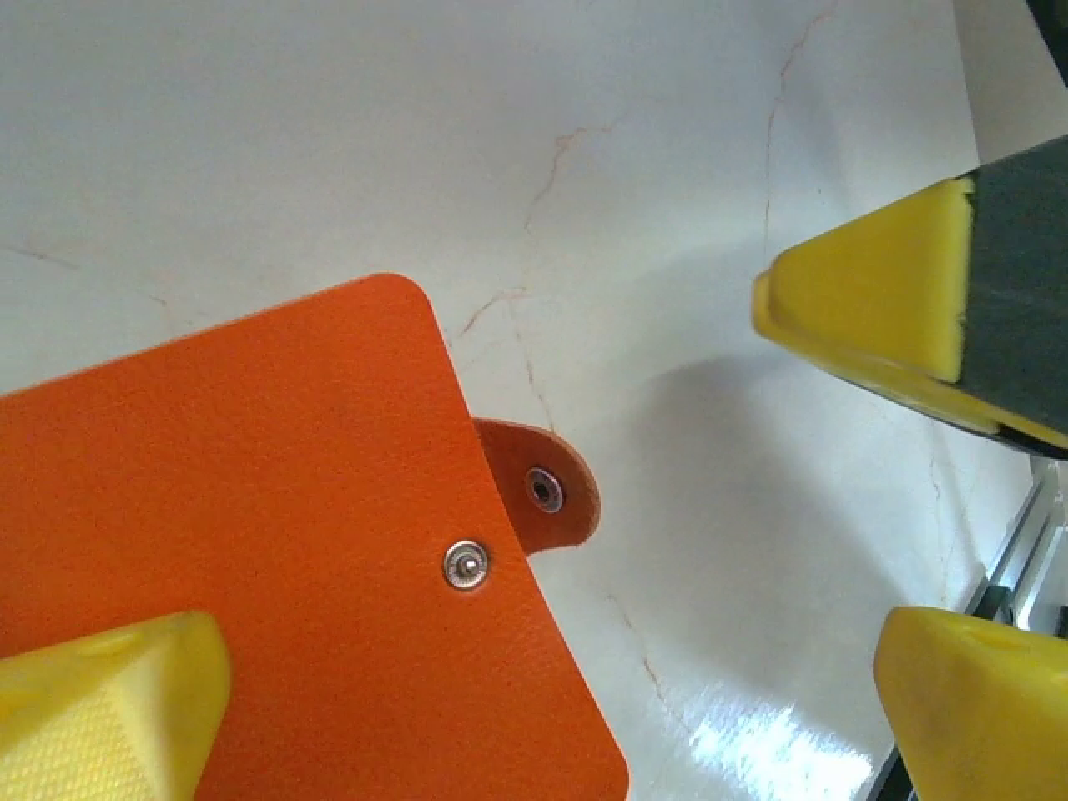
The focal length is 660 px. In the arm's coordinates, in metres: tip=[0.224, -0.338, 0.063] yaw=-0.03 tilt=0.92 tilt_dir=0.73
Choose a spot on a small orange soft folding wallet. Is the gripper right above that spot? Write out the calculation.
Small orange soft folding wallet: at (284, 474)
Going straight down, the gripper lands at: (469, 625)
Error right in the image ≈ -0.027 m
Error up in the image ≈ 0.024 m
Image right, in the arm's axes = (cos(yaw), sin(yaw)) = (cos(-0.03), sin(-0.03)) = (1.000, -0.030)
Image up, in the arm's axes = (-sin(yaw), cos(yaw)) = (0.030, 1.000)
Move = error right · image right + error up · image up = -0.027 · (1.000, -0.030) + 0.024 · (0.030, 1.000) = (-0.026, 0.025) m
New position = tip + move = (0.224, -0.338) + (-0.026, 0.025) = (0.198, -0.313) m
Length of the move = √((-0.026)² + 0.025²) = 0.036 m
Lined up (within 0.02 m)? 0.036 ≥ 0.02, so no
